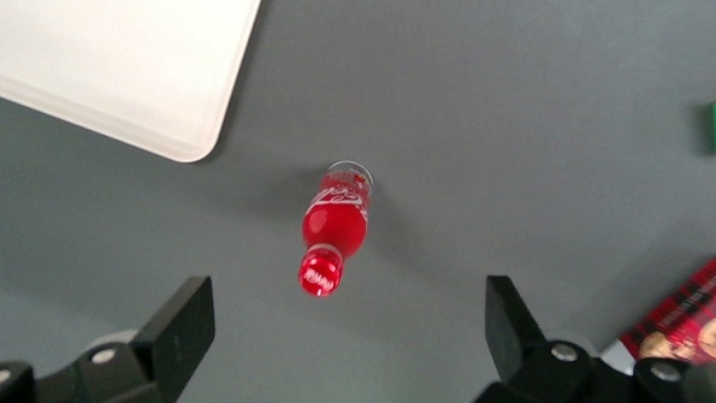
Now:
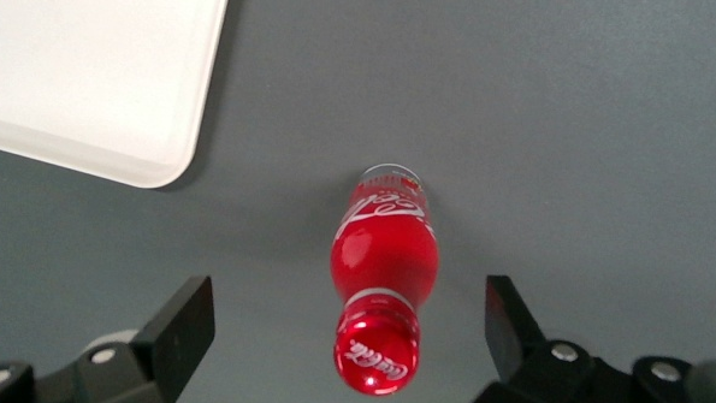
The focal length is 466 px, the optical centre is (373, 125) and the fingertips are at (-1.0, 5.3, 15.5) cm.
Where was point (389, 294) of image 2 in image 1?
[330, 249]
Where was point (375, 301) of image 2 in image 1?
[322, 251]
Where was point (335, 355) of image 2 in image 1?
[298, 276]
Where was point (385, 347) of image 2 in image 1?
[324, 272]
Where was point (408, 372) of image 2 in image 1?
[333, 286]
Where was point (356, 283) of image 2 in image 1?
[315, 240]
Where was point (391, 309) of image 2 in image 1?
[330, 256]
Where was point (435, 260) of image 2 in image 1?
[363, 233]
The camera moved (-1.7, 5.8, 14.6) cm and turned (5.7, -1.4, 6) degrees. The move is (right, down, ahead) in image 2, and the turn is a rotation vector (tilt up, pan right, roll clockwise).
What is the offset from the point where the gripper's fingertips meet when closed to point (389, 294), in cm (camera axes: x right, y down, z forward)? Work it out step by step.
In image 1: (330, 249)
Lens distortion: small
Without the rotation = (330, 249) rotated by (-5.7, 1.4, -6) degrees = (356, 303)
Shift in x = 356 - 389 = -33 px
Pixels from centre = 356 - 373 = -17 px
Depth = (focal length * move right - pixels from centre * move ahead) / shift = (466 * (-1.7) - (-17) * 14.6) / (-33) = (-792.2 - (-248.2)) / (-33) = -544 / (-33) = 16.5 cm
Right of the camera = (x - centre x) * depth / focal length = (389 - 373) * 16.5 / 466 = 0.6 cm
Down from the camera = (y - centre y) * depth / focal length = (294 - 125) * 16.5 / 466 = 6.0 cm
From the fingertips = (right, down, depth) - fingertips = (0.6, 6.0, 16.5) - (-1.0, 5.3, 15.5) = (1.6, 0.7, 1.0) cm
Would the fingertips close on that exact spot? maybe
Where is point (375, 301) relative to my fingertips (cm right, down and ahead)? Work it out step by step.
In image 1: (322, 251)
Lens distortion: small
Without the rotation = (322, 251) rotated by (-5.7, 1.4, -6) degrees = (348, 306)
Shift in x = 348 - 375 = -27 px
Pixels from centre = 348 - 373 = -25 px
Depth = (focal length * move right - pixels from centre * move ahead) / shift = (466 * (-1.7) - (-25) * 14.6) / (-27) = (-792.2 - (-365)) / (-27) = -427.2 / (-27) = 15.8 cm
Right of the camera = (x - centre x) * depth / focal length = (375 - 373) * 15.8 / 466 = 0.1 cm
Down from the camera = (y - centre y) * depth / focal length = (301 - 125) * 15.8 / 466 = 6.0 cm
From the fingertips = (right, down, depth) - fingertips = (0.1, 6.0, 15.8) - (-1.0, 5.3, 15.5) = (1.1, 0.7, 0.3) cm
Would the fingertips close on that exact spot? yes
